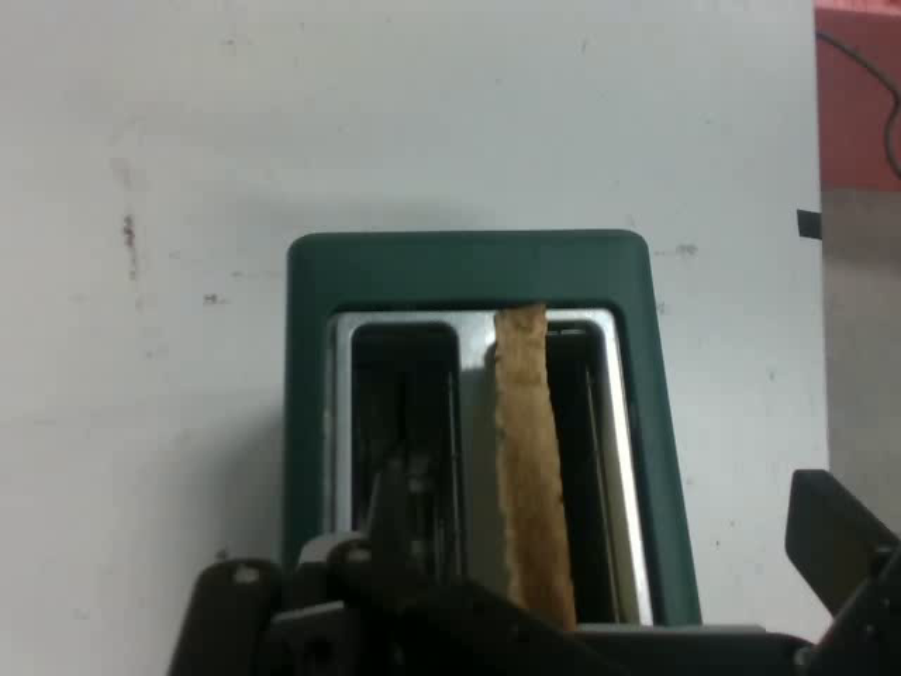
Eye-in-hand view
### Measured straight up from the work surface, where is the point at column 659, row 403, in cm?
About 16.0 centimeters

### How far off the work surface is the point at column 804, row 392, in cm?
About 0.0 centimeters

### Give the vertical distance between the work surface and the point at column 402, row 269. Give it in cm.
About 16.8 centimeters

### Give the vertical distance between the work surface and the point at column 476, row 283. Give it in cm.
About 16.9 centimeters

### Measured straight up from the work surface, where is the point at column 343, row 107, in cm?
About 0.0 centimeters

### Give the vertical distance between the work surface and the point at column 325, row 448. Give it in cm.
About 16.4 centimeters

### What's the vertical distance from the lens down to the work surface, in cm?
About 42.7 centimeters

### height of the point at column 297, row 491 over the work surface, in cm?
About 16.3 centimeters

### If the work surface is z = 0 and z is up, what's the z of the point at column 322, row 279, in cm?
About 16.9 centimeters

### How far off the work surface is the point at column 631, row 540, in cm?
About 16.2 centimeters

